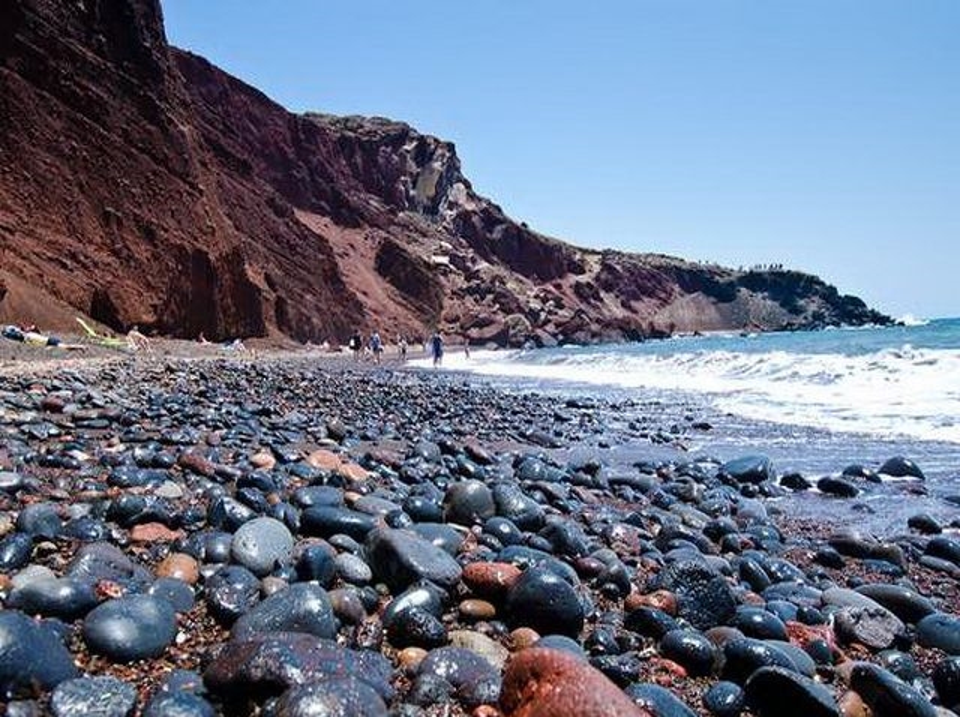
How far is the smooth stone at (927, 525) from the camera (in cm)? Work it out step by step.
Edges: (906, 521), (943, 527)
Real size ≈ 32.2 cm
Size in pixels = √((943 - 906)² + (527 - 521)²) = 37 px
Focal length ≈ 700 px
Distance from the camera = focal length · real size / size in pixels = 700 · 32.2 / 37 = 609.2 cm
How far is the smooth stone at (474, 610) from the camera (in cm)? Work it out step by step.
Edges: (458, 610), (496, 610)
Real size ≈ 18.2 cm
Size in pixels = 496 - 458 = 38 px
Distance from the camera = focal length · real size / size in pixels = 700 · 18.2 / 38 = 335.3 cm
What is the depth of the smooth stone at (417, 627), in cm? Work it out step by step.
Edges: (386, 629), (446, 629)
Real size ≈ 25.4 cm
Size in pixels = 446 - 386 = 60 px
Distance from the camera = focal length · real size / size in pixels = 700 · 25.4 / 60 = 296.3 cm
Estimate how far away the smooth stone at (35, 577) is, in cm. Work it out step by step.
Edges: (10, 584), (54, 571)
Real size ≈ 19.2 cm
Size in pixels = √((54 - 10)² + (584 - 571)²) = 46 px
Distance from the camera = focal length · real size / size in pixels = 700 · 19.2 / 46 = 292.2 cm
